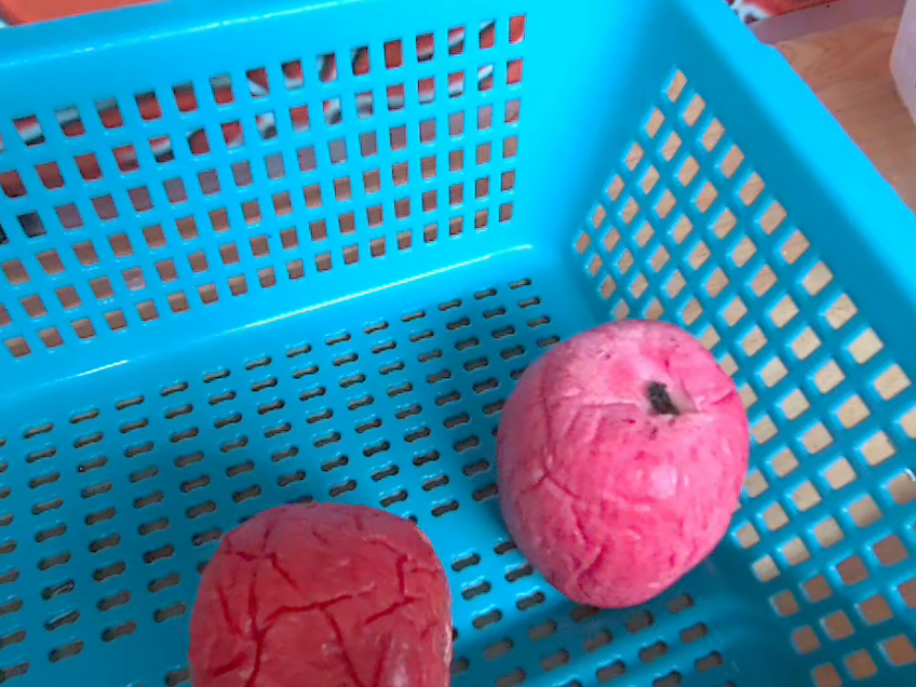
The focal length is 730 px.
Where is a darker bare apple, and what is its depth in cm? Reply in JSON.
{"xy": [318, 648], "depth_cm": 16.2}
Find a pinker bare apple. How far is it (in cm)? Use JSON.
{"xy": [621, 462], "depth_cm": 18.2}
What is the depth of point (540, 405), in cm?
19.9
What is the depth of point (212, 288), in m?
0.261
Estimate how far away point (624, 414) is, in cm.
18.8
